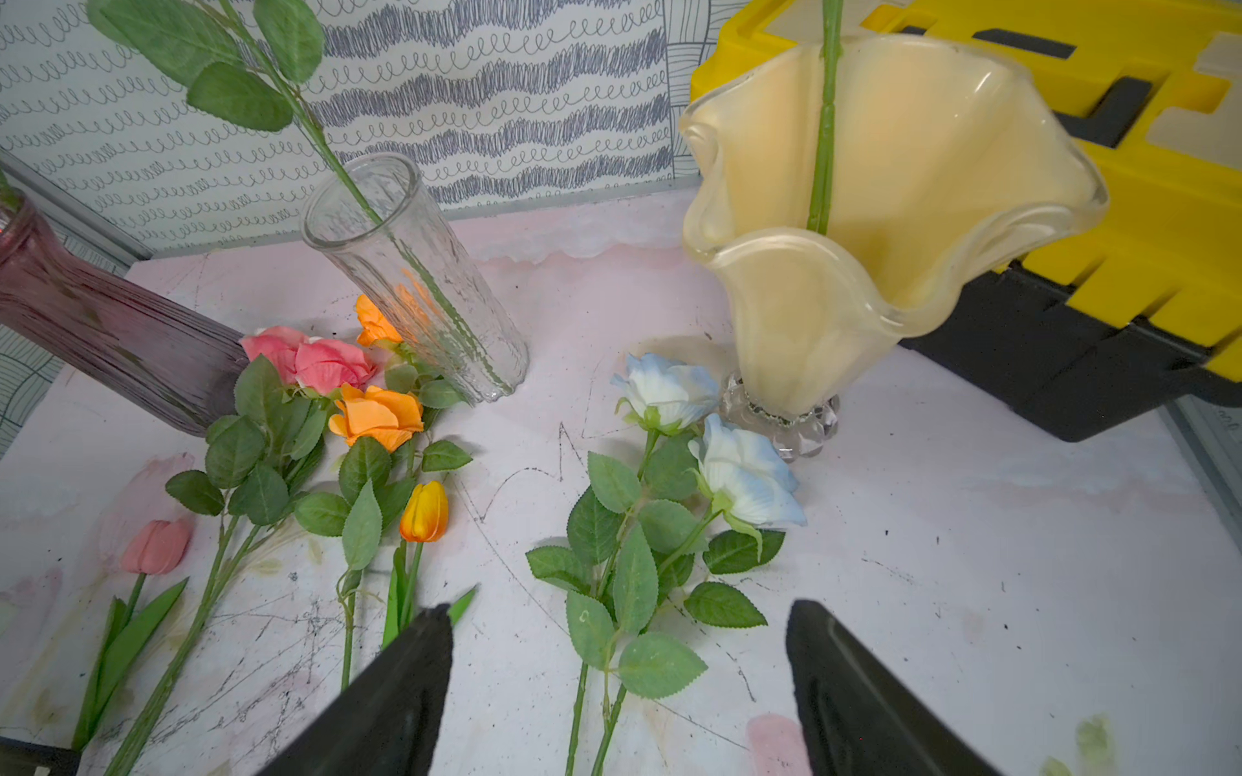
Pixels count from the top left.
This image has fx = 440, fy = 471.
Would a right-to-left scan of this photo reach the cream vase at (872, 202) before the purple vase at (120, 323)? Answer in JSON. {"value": "yes"}
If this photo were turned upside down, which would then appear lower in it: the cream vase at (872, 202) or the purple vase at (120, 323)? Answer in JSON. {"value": "the cream vase"}
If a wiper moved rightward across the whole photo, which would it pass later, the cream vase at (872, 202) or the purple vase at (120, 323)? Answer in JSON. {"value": "the cream vase"}
